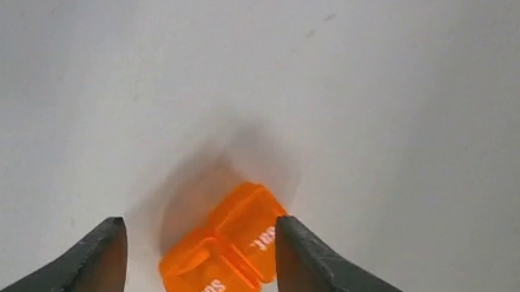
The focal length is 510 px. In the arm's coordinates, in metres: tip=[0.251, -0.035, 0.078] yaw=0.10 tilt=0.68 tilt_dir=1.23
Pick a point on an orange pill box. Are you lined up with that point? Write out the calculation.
Orange pill box: pixel (219, 263)
Going straight down, the gripper lands at: (146, 170)
Gap right in the image: about 0.026 m
Gap up in the image: about -0.038 m
Image right, in the arm's axes = (cos(yaw), sin(yaw)) = (cos(0.10), sin(0.10)) = (0.995, 0.100)
Image up, in the arm's axes = (-sin(yaw), cos(yaw)) = (-0.100, 0.995)
Move = gap right * image right + gap up * image up = 0.026 * (0.995, 0.100) + (-0.038) * (-0.100, 0.995) = (0.030, -0.035) m
Target = tip + move = (0.251, -0.035) + (0.030, -0.035) = (0.281, -0.070) m
Length of the move = sqrt(0.030^2 + (-0.035)^2) = 0.046 m
Lined up (within 0.02 m)? 0.046 >= 0.02, so no
